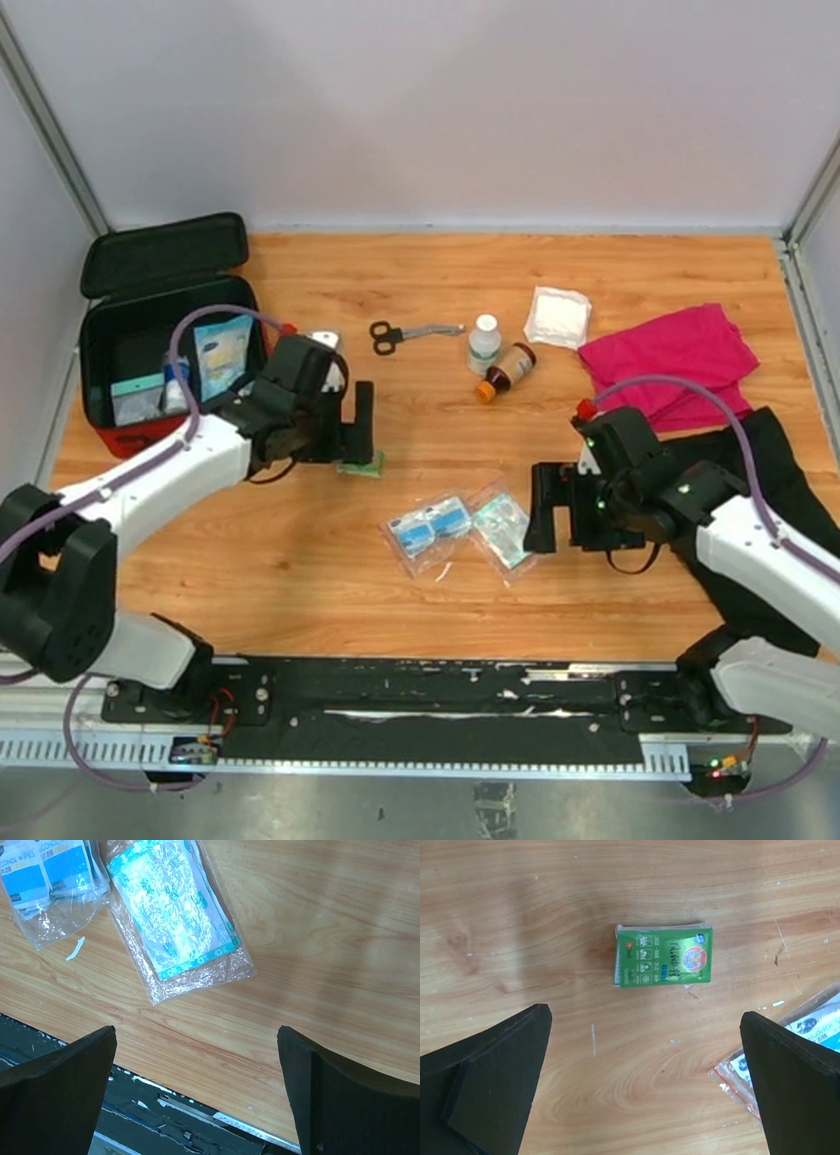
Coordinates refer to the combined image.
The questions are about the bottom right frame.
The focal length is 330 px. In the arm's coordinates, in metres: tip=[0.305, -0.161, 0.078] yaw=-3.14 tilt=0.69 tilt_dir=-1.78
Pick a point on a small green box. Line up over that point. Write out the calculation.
Small green box: at (664, 955)
Going straight down, the gripper lands at: (630, 989)
Offset right in the picture ≈ 0.019 m
Offset up in the picture ≈ 0.020 m
Picture right, in the arm's axes = (cos(yaw), sin(yaw)) = (cos(-3.14), sin(-3.14)) = (-1.000, -0.002)
Picture up, in the arm's axes = (-sin(yaw), cos(yaw)) = (0.002, -1.000)
Move = offset right × picture right + offset up × picture up = 0.019 × (-1.000, -0.002) + 0.020 × (0.002, -1.000) = (-0.019, -0.020) m
Target = tip + move = (0.305, -0.161) + (-0.019, -0.020) = (0.286, -0.181) m
Length of the move = √((-0.019)² + (-0.020)²) = 0.028 m
Lined up before the move (within 0.02 m)? 0.028 ≥ 0.02, so no
